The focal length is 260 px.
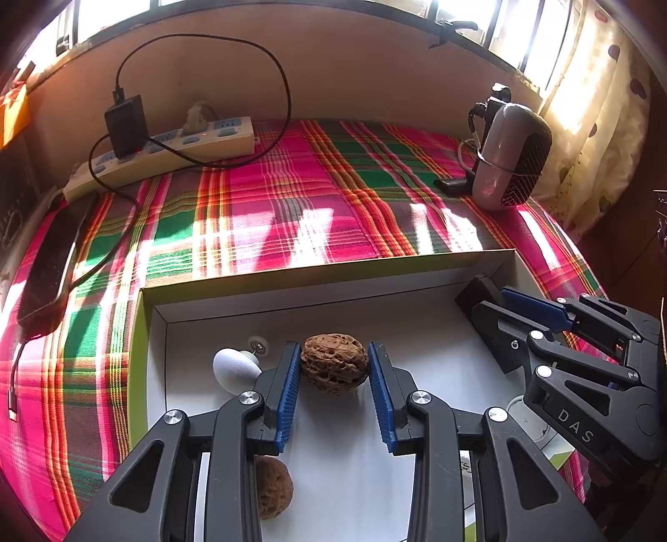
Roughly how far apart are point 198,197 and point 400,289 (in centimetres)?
18.3

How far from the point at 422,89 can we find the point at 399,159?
0.198 meters

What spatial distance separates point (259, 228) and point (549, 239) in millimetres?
359

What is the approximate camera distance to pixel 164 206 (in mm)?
186

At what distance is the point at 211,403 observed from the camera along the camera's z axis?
0.349 ft

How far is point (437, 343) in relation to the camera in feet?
0.472

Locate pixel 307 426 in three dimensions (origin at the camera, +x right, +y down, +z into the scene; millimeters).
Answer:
(-13, 68, 109)

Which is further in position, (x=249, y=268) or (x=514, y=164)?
(x=514, y=164)

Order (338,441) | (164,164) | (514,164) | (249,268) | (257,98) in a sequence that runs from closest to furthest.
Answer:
(338,441) < (249,268) < (514,164) < (164,164) < (257,98)

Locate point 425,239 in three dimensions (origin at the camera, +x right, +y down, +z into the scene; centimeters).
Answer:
(7.5, -3.6, 20.1)

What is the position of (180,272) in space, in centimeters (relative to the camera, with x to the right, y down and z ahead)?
(-10.1, -0.7, 14.8)

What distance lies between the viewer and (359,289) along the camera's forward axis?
14.5 centimetres

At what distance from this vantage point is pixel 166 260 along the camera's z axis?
15.2cm

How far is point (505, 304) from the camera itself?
0.136 m

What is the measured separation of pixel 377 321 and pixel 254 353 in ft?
0.233

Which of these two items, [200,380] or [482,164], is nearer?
[200,380]

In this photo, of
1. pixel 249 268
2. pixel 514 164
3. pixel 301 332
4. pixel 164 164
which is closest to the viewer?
pixel 301 332

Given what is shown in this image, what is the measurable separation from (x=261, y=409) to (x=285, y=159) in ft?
0.813

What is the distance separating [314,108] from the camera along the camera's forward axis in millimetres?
330

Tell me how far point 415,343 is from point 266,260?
107 mm

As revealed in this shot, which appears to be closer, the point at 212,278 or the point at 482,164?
the point at 212,278

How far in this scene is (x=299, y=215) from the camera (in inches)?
7.57

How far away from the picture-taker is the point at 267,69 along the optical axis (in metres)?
0.256
